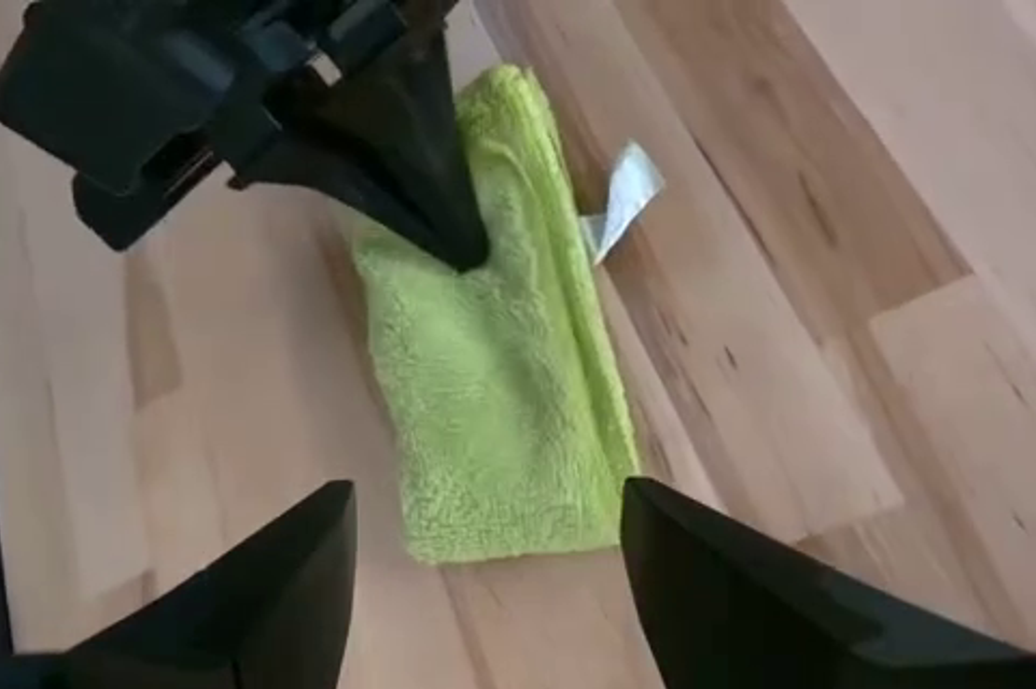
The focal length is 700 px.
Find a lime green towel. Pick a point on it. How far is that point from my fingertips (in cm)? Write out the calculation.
Where the fingertips would meet: pixel (498, 509), depth ≈ 10.9 cm
Lime green towel: pixel (492, 354), depth ≈ 22.4 cm
Forward = object depth - fingertip depth = 22.4 - 10.9 = 11.5 cm
Right of the fingertips ≈ 0.9 cm
Down from the fingertips ≈ -3.0 cm
Distance = sqrt(forward^2 + right^2 + down^2) = sqrt(11.5^2 + 0.9^2 + (-3.0)^2) = 11.9 cm
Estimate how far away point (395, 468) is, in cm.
25.6
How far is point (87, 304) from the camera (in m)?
0.345
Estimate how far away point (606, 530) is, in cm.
21.4
